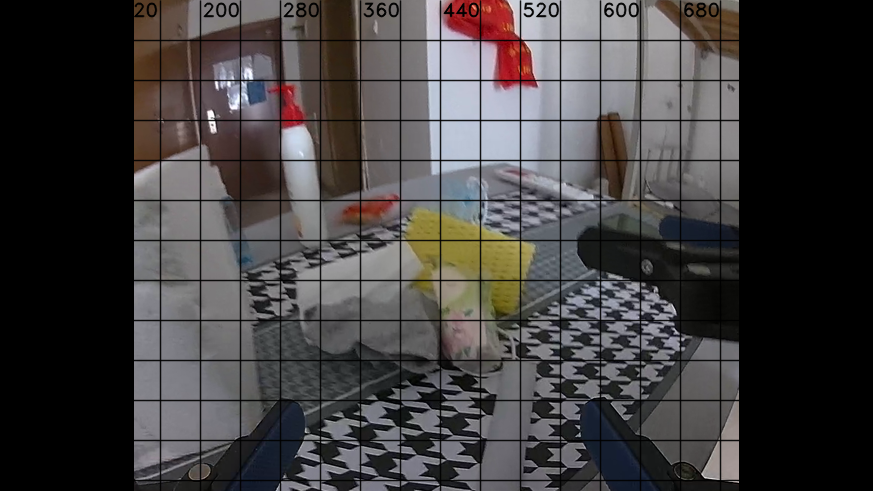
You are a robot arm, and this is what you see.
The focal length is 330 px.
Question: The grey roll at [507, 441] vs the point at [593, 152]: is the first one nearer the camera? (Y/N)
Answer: Y

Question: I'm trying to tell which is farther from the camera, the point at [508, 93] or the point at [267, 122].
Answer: the point at [267, 122]

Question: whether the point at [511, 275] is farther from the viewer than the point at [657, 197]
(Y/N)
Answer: N

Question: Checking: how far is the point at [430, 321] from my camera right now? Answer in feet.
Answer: 0.7 feet

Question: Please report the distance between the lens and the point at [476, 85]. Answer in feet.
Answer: 4.8 feet

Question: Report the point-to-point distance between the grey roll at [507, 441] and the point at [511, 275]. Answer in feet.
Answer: 0.5 feet

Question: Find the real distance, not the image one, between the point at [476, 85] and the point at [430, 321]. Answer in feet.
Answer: 4.9 feet

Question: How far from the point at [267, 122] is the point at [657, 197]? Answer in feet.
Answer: 11.9 feet

